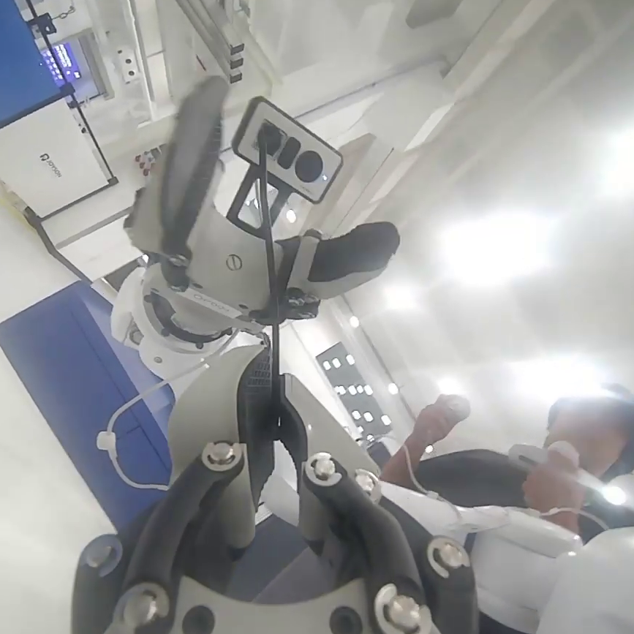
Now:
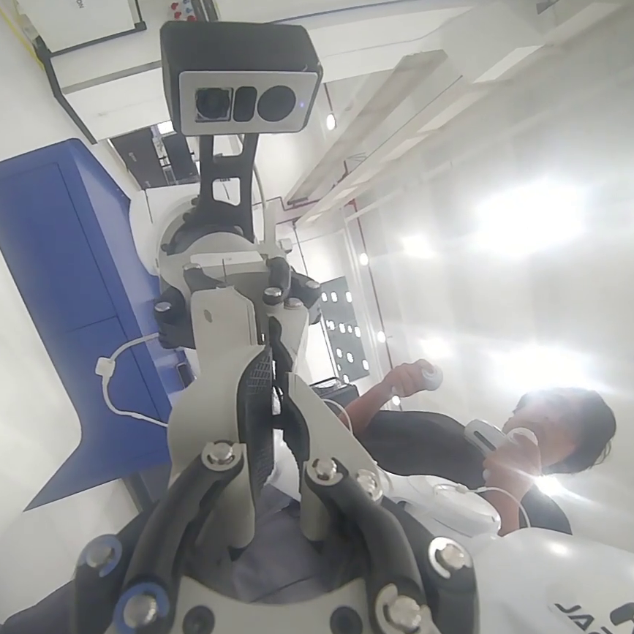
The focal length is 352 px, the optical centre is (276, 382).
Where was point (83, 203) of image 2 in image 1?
[94, 331]
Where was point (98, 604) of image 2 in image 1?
on the gripper
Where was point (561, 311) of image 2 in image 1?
[557, 320]
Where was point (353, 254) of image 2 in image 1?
[343, 319]
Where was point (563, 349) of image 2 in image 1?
[574, 354]
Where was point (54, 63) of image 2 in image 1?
[45, 225]
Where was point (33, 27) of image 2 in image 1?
[21, 200]
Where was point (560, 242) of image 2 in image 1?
[532, 258]
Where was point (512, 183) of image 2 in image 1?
[468, 221]
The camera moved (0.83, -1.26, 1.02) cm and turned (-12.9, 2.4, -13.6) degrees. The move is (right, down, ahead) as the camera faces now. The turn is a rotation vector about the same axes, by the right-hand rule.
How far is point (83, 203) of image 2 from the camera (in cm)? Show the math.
Match in image 1: (94, 331)
Lens distortion: small
Corrected for the turn = (94, 331) rotated by (12.9, -2.4, 13.6) degrees = (89, 195)
Shift in y = 195 - 203 = -8 px, too small to triangulate
Estimated depth ≈ 60.7 cm
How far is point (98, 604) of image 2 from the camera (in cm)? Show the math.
Match in image 1: it moves with the camera, so can't triangulate
Estimated depth ≈ 6.6 cm
